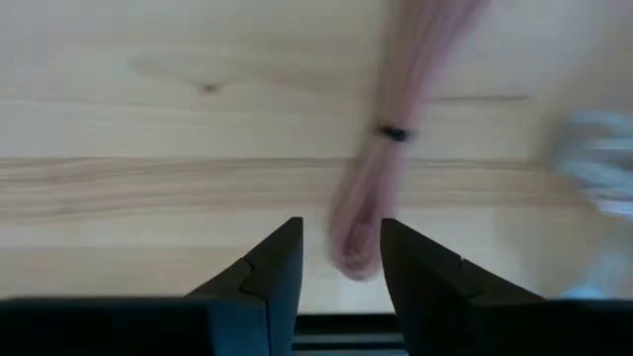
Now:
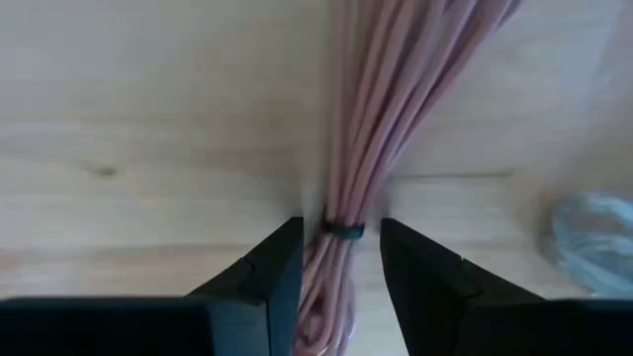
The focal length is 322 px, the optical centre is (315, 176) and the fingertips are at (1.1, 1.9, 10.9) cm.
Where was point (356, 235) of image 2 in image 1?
[405, 139]
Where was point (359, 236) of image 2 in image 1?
[408, 141]
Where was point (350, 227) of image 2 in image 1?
[402, 134]
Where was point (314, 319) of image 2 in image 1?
[359, 228]
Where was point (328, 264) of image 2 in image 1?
[377, 170]
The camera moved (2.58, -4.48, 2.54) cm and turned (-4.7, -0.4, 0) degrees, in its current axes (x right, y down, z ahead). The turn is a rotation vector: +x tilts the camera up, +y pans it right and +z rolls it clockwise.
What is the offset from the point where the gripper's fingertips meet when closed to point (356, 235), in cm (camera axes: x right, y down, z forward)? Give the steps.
In image 1: (405, 139)
Lens distortion: small
Corrected for the turn = (405, 139) rotated by (4.7, 0.4, 0) degrees = (409, 112)
Shift in y = 112 - 235 = -123 px
Pixels from centre = 112 - 176 = -64 px
Depth = (focal length × move down - pixels from centre × move ahead) / shift = (322 × (-4.48) - (-64) × 2.54) / (-123) = (-1442.56 - (-162.56)) / (-123) = -1280 / (-123) = 10.4 cm
Right of the camera = (x - centre x) × depth / focal length = (356 - 315) × 10.4 / 322 = 1.3 cm
Down from the camera = (y - centre y) × depth / focal length = (235 - 176) × 10.4 / 322 = 1.9 cm
From the fingertips = (right, down, depth) - fingertips = (1.3, 1.9, 10.4) - (1.1, 1.9, 10.9) = (0.2, 0.0, -0.5) cm
Between the fingers? yes
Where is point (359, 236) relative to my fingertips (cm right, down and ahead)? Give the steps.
In image 1: (408, 141)
Lens distortion: small
Corrected for the turn = (408, 141) rotated by (4.7, 0.4, 0) degrees = (412, 114)
Shift in y = 114 - 236 = -122 px
Pixels from centre = 114 - 176 = -62 px
Depth = (focal length × move down - pixels from centre × move ahead) / shift = (322 × (-4.48) - (-62) × 2.54) / (-122) = (-1442.56 - (-157.48)) / (-122) = -1285.08 / (-122) = 10.5 cm
Right of the camera = (x - centre x) × depth / focal length = (359 - 315) × 10.5 / 322 = 1.4 cm
Down from the camera = (y - centre y) × depth / focal length = (236 - 176) × 10.5 / 322 = 2.0 cm
From the fingertips = (right, down, depth) - fingertips = (1.4, 2.0, 10.5) - (1.1, 1.9, 10.9) = (0.3, 0.1, -0.4) cm
Between the fingers? yes
